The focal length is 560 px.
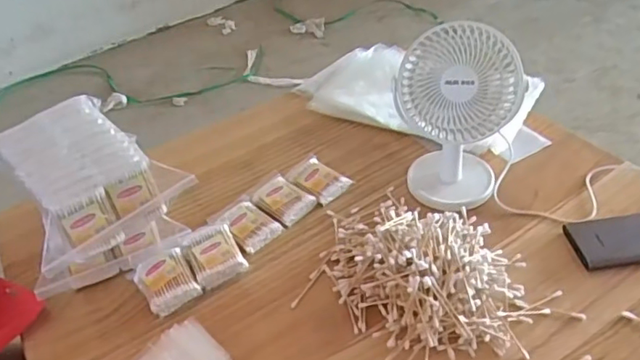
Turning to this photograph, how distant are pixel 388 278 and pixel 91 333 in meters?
0.35

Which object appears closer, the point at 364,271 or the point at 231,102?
the point at 364,271

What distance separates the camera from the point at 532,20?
2.37 meters

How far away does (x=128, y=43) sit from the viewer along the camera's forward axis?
2.40m

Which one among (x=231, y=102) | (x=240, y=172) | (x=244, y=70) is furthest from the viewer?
(x=244, y=70)

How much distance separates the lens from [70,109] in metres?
0.71

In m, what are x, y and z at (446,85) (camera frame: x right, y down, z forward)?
(0.148, -0.110, 0.651)

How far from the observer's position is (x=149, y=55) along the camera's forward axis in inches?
90.93

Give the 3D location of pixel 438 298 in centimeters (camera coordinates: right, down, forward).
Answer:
(11.8, 11.8, 55.8)

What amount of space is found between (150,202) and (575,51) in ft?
6.10

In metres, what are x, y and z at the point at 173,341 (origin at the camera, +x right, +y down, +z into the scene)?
(-0.153, 0.169, 0.583)

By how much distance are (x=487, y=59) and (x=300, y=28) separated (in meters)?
1.80

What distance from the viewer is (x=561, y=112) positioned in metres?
1.92

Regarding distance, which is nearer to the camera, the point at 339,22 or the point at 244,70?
the point at 244,70

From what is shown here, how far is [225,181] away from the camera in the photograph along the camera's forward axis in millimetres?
827

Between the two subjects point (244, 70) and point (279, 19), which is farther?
point (279, 19)

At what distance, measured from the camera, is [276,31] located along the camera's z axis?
2.37 metres

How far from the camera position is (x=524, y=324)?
58.2cm

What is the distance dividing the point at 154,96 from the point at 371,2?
3.643ft

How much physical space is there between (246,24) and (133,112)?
748 millimetres

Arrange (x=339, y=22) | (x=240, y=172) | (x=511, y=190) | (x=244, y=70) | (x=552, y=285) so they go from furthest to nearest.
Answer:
1. (x=339, y=22)
2. (x=244, y=70)
3. (x=240, y=172)
4. (x=511, y=190)
5. (x=552, y=285)

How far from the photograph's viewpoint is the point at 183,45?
2.37m

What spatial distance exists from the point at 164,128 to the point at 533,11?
166.0 centimetres
